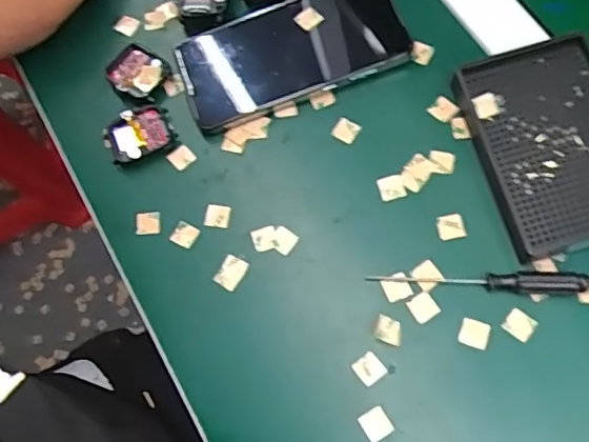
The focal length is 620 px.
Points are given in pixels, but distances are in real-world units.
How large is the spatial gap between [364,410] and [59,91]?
12.71 inches

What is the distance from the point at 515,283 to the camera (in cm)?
38.0

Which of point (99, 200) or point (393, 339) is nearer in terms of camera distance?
point (393, 339)

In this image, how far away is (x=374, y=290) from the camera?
399 mm

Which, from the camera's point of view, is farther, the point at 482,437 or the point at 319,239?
the point at 319,239

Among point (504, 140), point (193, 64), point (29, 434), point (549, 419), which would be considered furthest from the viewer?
point (193, 64)

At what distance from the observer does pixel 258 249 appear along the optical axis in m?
0.42

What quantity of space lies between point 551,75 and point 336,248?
0.18m

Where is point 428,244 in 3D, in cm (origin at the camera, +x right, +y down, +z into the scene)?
(8.7, 1.5, 40.4)

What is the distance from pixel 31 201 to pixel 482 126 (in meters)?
0.92

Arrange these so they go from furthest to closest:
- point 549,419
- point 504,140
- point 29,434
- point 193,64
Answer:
point 193,64 → point 504,140 → point 549,419 → point 29,434

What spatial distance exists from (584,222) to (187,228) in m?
0.26

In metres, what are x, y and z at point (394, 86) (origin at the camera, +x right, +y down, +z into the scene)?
(0.072, -0.096, 0.446)

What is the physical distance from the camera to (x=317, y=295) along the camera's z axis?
1.310 ft

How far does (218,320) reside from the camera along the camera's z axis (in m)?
0.40

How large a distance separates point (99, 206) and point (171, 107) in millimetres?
88

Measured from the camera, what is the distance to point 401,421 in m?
0.37

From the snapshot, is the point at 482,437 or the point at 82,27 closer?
the point at 482,437

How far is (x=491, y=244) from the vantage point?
1.291 feet

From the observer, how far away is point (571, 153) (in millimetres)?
396

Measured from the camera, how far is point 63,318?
3.836ft

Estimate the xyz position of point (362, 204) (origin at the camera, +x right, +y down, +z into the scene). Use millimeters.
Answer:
(46, -11, 419)
